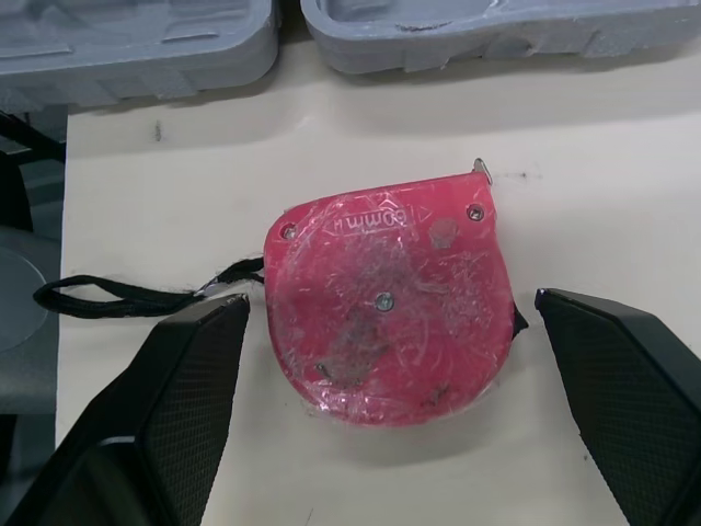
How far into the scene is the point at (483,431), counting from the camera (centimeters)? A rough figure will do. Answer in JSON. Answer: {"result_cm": 10}
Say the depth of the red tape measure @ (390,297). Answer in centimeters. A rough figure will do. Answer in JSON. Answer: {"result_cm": 10}
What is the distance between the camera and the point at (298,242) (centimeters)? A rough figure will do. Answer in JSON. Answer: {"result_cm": 10}
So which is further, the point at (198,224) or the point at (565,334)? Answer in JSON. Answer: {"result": "point at (198,224)"}
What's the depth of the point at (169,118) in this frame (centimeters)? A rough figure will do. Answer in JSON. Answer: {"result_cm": 14}
